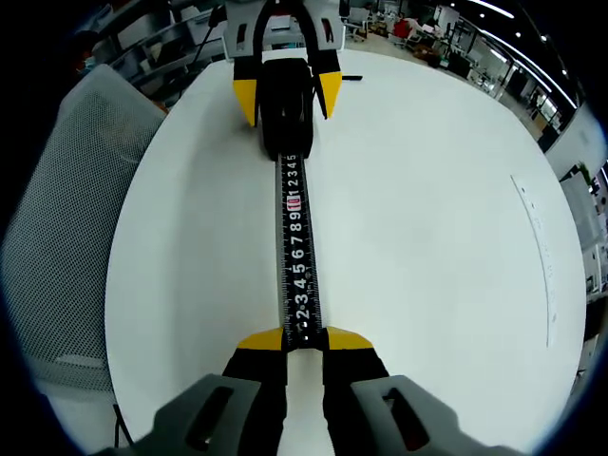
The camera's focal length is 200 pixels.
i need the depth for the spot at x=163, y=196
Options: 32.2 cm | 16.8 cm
16.8 cm
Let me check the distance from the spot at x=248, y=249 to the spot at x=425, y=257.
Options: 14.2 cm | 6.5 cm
14.2 cm
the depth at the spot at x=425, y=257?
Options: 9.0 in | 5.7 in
5.7 in
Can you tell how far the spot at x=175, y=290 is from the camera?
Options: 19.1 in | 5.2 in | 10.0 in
5.2 in
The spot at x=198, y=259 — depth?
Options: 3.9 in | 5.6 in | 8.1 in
5.6 in
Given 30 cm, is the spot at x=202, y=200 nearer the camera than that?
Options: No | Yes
Yes
